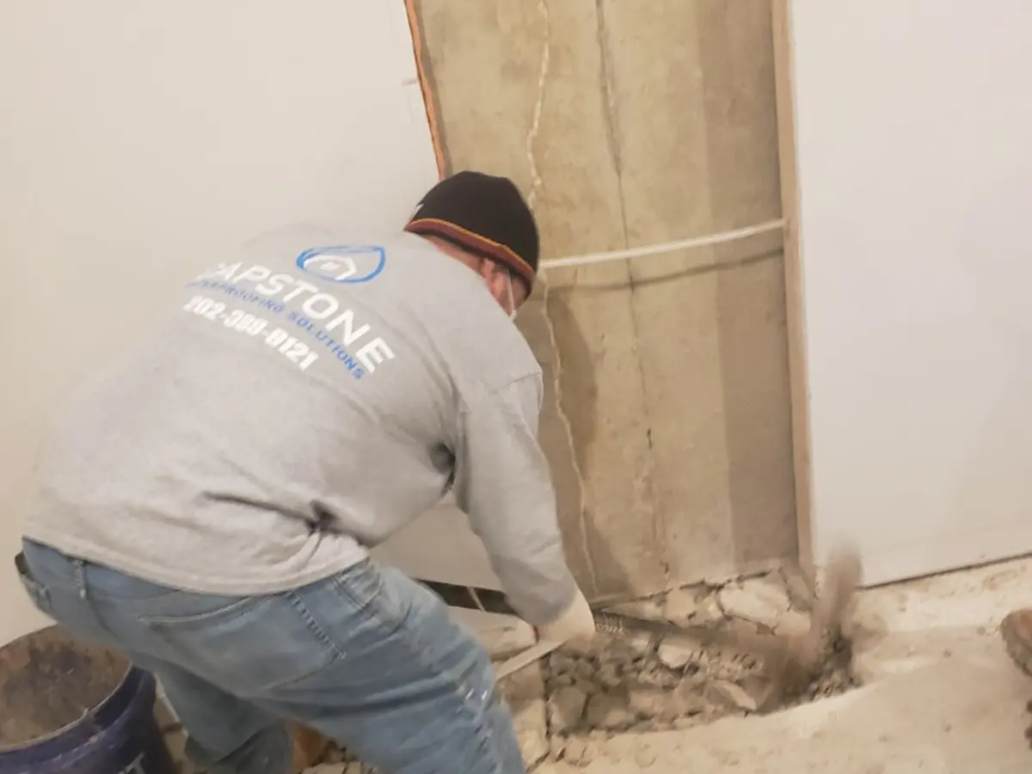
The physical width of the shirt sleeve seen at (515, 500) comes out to 0.15 m.
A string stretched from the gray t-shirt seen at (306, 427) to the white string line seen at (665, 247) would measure 0.95 m.
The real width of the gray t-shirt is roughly 0.51 m.
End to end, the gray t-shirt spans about 0.73 m.
